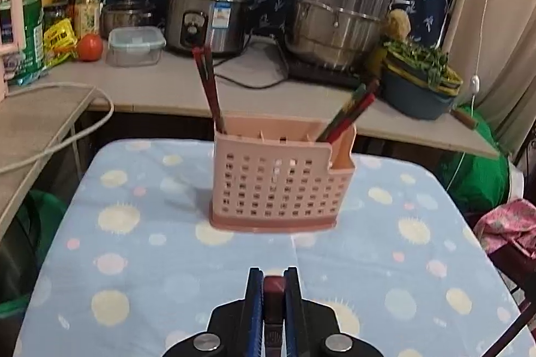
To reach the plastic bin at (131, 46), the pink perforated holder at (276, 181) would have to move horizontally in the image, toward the left.
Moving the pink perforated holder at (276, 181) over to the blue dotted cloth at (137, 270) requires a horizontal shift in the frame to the left.
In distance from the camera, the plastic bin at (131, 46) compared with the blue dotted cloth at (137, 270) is farther.
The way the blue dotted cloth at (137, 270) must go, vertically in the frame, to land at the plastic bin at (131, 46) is up.
